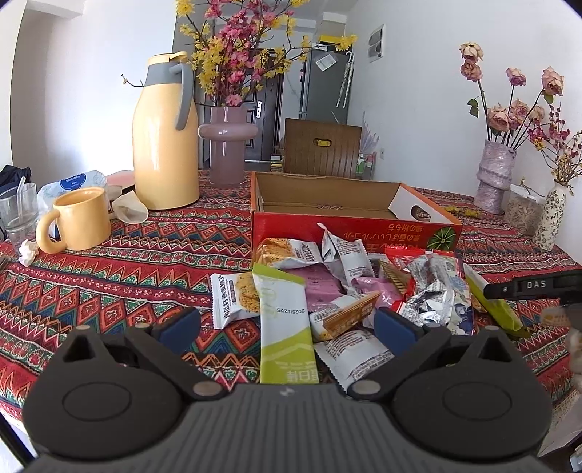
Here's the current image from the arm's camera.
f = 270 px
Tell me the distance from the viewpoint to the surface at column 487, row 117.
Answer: 0.58 metres
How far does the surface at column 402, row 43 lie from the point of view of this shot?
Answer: 1.48 metres
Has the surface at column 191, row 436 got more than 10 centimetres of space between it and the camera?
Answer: no
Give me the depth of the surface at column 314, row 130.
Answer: 1.30 metres
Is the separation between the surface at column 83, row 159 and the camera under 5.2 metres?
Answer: yes
